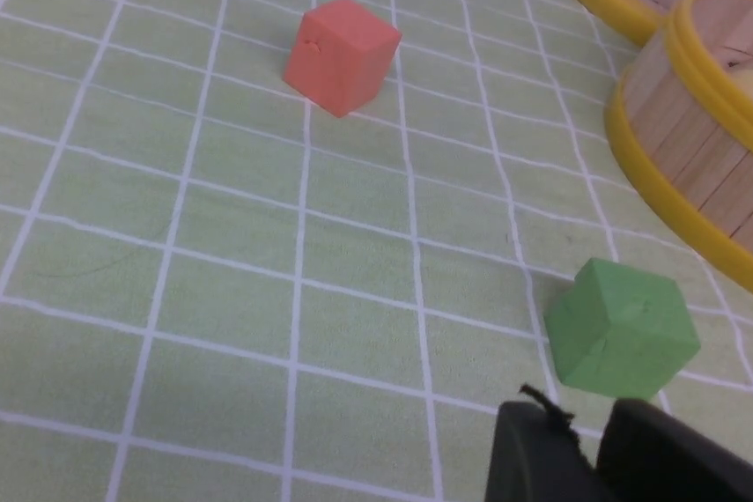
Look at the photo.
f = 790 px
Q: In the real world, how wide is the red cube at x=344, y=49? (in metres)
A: about 0.049 metres
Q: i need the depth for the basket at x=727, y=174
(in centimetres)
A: about 36.2 centimetres
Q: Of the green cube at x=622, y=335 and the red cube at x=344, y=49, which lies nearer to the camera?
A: the green cube
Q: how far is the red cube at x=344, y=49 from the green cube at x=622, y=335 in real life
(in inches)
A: about 6.6 inches
